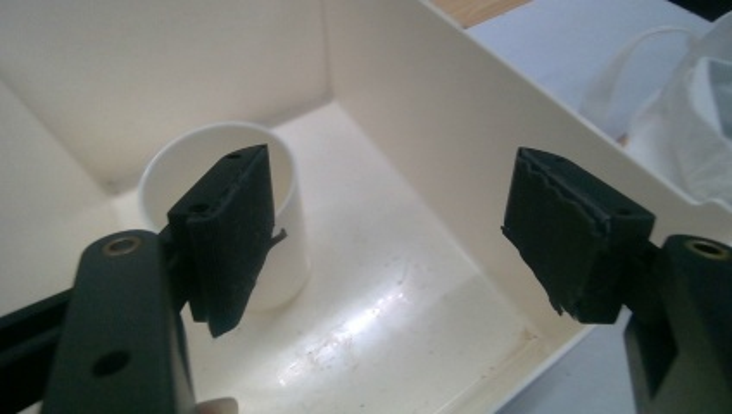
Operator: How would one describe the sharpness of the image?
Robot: Slightly soft and blurry
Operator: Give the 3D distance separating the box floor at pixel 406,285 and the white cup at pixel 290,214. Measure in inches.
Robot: 4.4 inches.
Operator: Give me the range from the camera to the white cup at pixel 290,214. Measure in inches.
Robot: 6.9 inches.
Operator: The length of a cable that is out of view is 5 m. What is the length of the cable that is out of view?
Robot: 5 m
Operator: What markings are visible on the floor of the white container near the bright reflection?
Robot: Small specks and smudges
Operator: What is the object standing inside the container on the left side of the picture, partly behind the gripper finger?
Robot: It is a white cup.
